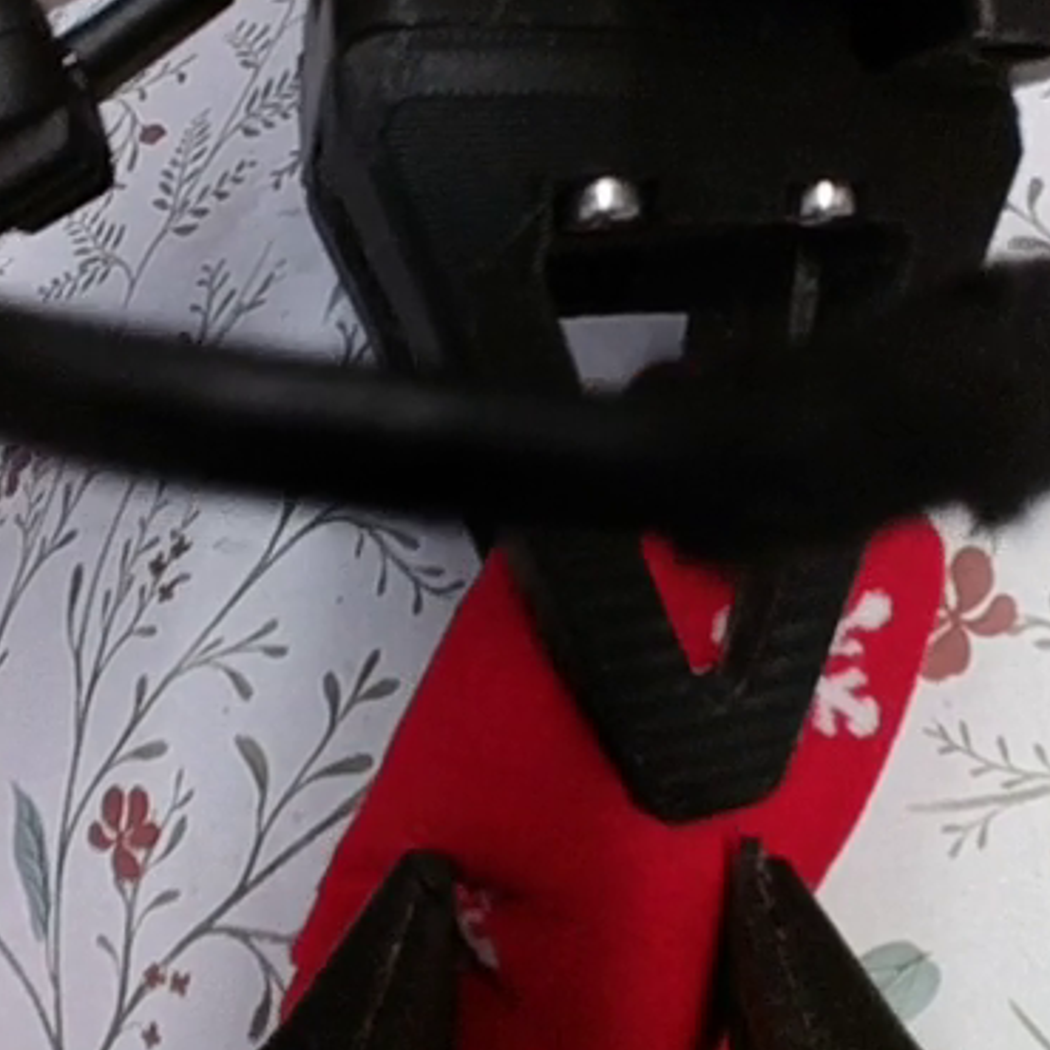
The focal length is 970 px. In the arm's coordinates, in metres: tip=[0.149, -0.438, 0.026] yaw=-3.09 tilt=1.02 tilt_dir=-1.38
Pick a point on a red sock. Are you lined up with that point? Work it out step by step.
Red sock: pixel (588, 903)
Where the gripper would land, going straight down: (593, 898)
Gap right in the image: about 0.002 m
Gap up in the image: about -0.001 m
Image right, in the arm's axes = (cos(yaw), sin(yaw)) = (cos(-3.09), sin(-3.09)) = (-0.999, -0.052)
Image up, in the arm's axes = (-sin(yaw), cos(yaw)) = (0.052, -0.999)
Move = gap right * image right + gap up * image up = 0.002 * (-0.999, -0.052) + (-0.001) * (0.052, -0.999) = (-0.002, 0.001) m
New position = tip + move = (0.149, -0.438) + (-0.002, 0.001) = (0.147, -0.437) m
Distance to move = sqrt((-0.002)^2 + 0.001^2) = 0.002 m
Lined up (within 0.02 m)? 0.002 < 0.02, so yes
